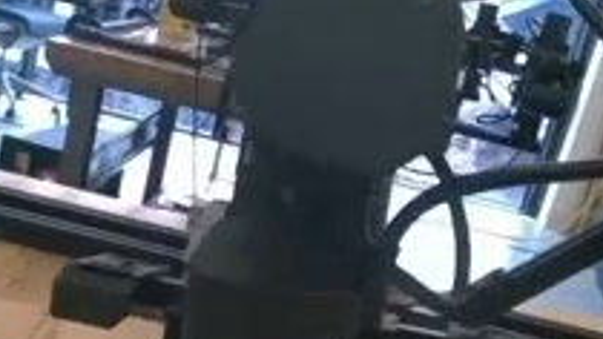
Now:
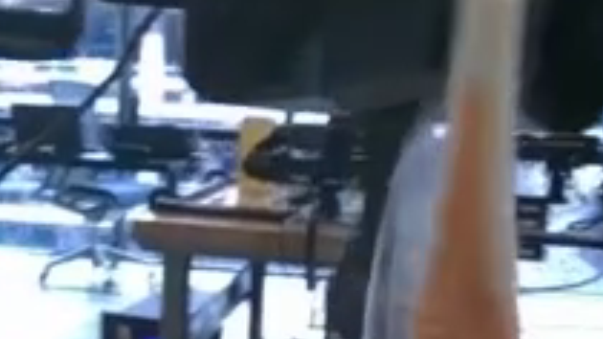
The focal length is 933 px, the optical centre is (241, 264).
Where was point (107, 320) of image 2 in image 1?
[7, 143]
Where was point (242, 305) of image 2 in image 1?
[145, 153]
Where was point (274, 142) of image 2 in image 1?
out of view
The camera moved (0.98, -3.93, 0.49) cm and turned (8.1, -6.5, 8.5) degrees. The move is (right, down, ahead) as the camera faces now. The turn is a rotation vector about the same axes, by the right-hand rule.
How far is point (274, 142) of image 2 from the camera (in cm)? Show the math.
Match in image 1: out of view, so can't triangulate
Depth by eye ≈ 207.8 cm
